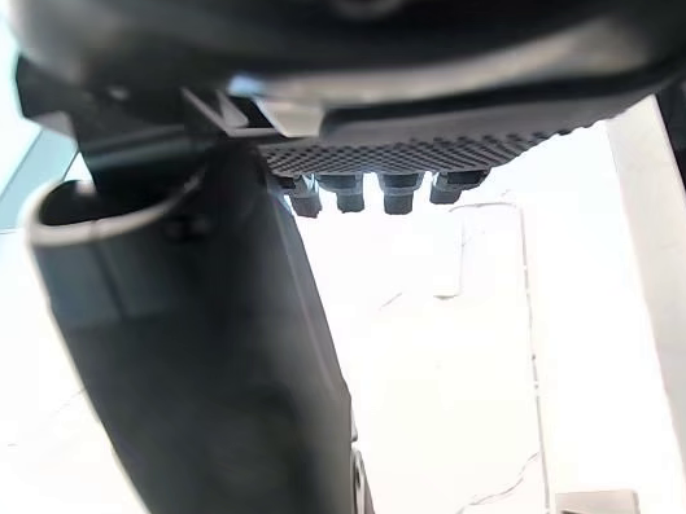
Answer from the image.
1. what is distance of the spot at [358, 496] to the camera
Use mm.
77 millimetres
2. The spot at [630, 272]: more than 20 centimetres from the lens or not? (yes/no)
yes
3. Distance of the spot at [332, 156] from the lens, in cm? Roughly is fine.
8 centimetres
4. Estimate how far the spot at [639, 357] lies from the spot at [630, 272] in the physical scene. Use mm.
55 millimetres
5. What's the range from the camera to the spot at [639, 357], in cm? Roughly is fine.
23 centimetres
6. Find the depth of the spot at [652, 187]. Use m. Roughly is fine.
0.26 metres
